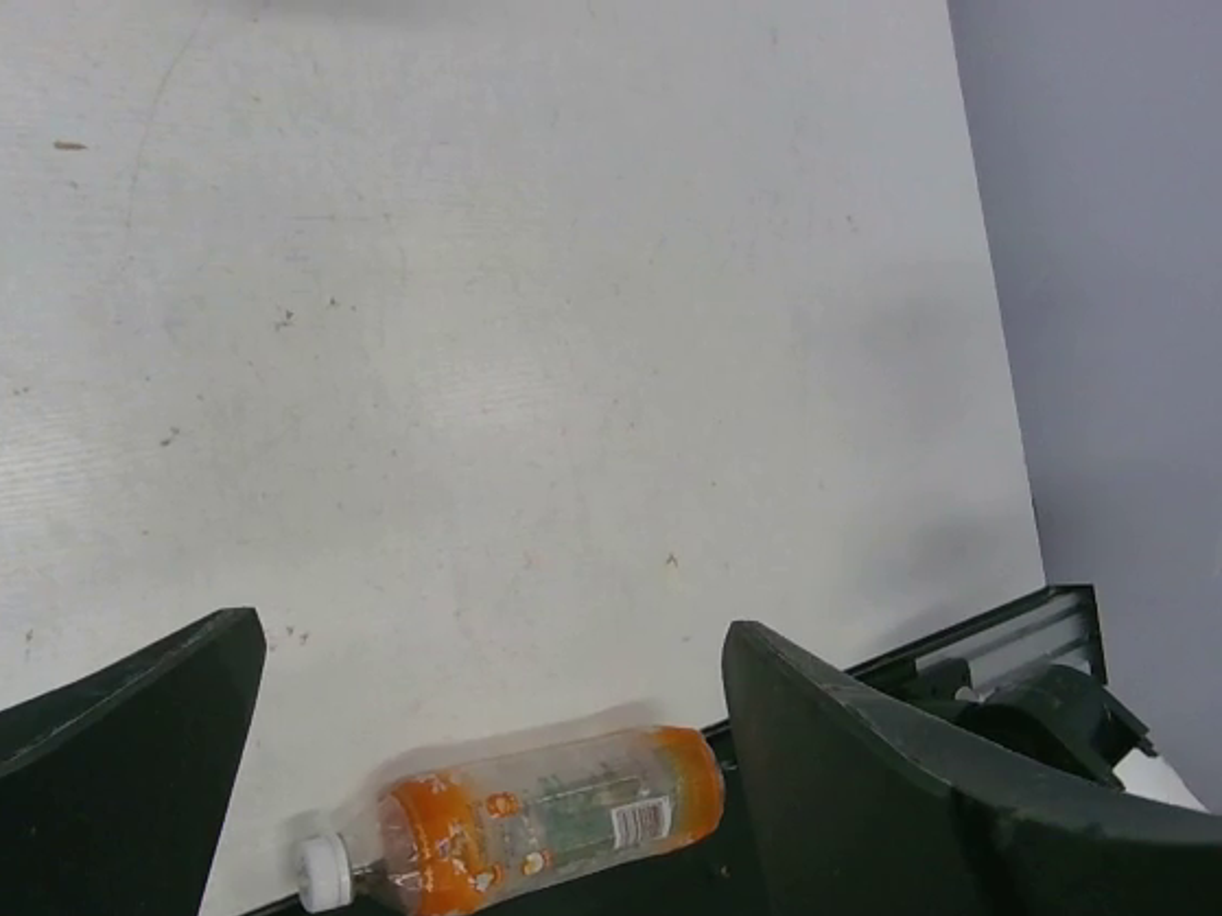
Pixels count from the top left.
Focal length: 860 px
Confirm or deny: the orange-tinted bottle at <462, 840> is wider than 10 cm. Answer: no
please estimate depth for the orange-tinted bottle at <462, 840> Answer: The camera is 379 mm from the orange-tinted bottle at <462, 840>.
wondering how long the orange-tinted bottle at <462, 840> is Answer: It's 217 mm long.
